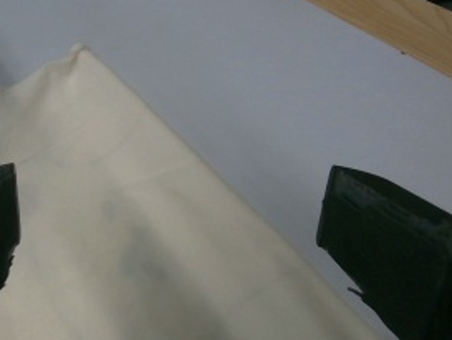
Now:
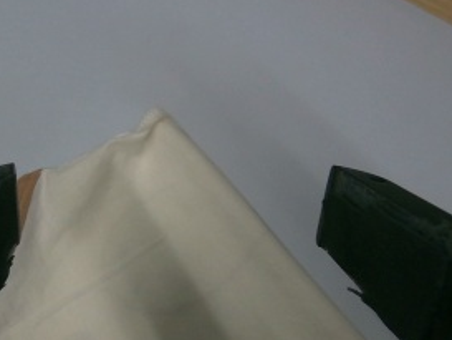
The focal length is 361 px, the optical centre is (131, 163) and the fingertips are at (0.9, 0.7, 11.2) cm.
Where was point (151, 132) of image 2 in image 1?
[76, 57]
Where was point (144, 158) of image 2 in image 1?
[73, 77]
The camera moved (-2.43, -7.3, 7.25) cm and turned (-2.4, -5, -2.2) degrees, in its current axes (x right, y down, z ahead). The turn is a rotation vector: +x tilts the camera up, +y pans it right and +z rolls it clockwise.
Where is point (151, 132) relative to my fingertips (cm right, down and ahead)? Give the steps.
Same point in image 1: (76, 57)
Lens distortion: small
Without the rotation = (76, 57) rotated by (2.4, 5, 2.2) degrees = (112, 40)
Parallax in y = 40 − 132 = -92 px
Pixels from centre = 40 − 163 = -123 px
Depth = (focal length × move down − pixels from centre × move ahead) / parallax = (361 × (-7.3) − (-123) × 7.25) / (-92) = (-2635.3 − (-891.75)) / (-92) = -1743.55 / (-92) = 19.0 cm
Right of the camera = (x − centre x) × depth / focal length = (151 − 131) × 19.0 / 361 = 1.1 cm
Down from the camera = (y − centre y) × depth / focal length = (132 − 163) × 19.0 / 361 = -1.6 cm
From the fingertips = (right, down, depth) − fingertips = (1.1, -1.6, 19.0) − (0.9, 0.7, 11.2) = (0.2, -2.3, 7.8) cm
Is that point where the fingertips would close? no
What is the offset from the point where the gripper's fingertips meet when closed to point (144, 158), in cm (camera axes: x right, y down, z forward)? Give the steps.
Same point in image 1: (73, 77)
Lens distortion: small
Without the rotation = (73, 77) rotated by (2.4, 5, 2.2) degrees = (108, 60)
Parallax in y = 60 − 158 = -98 px
Pixels from centre = 60 − 163 = -103 px
Depth = (focal length × move down − pixels from centre × move ahead) / parallax = (361 × (-7.3) − (-103) × 7.25) / (-98) = (-2635.3 − (-746.75)) / (-98) = -1888.55 / (-98) = 19.3 cm
Right of the camera = (x − centre x) × depth / focal length = (144 − 131) × 19.3 / 361 = 0.7 cm
Down from the camera = (y − centre y) × depth / focal length = (158 − 163) × 19.3 / 361 = -0.3 cm
From the fingertips = (right, down, depth) − fingertips = (0.7, -0.3, 19.3) − (0.9, 0.7, 11.2) = (-0.2, -1.0, 8.1) cm
Is that point where the fingertips would close? no
